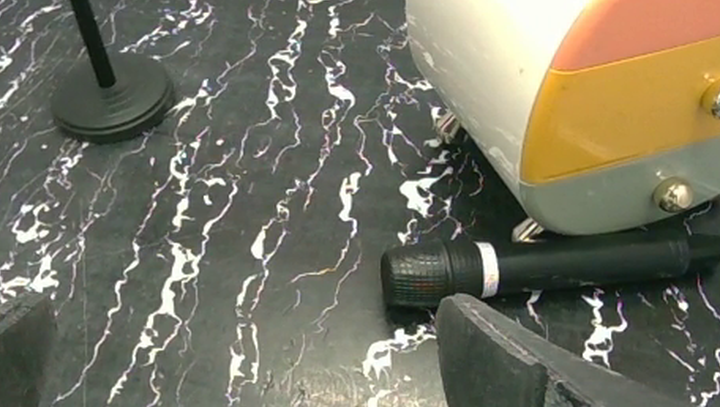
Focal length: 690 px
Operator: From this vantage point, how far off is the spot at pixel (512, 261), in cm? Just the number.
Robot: 45.4
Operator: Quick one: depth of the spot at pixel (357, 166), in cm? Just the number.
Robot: 56.3
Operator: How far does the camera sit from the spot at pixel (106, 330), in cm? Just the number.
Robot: 44.8
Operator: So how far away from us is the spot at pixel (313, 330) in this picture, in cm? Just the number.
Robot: 45.5
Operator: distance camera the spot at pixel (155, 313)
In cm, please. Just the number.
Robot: 45.9
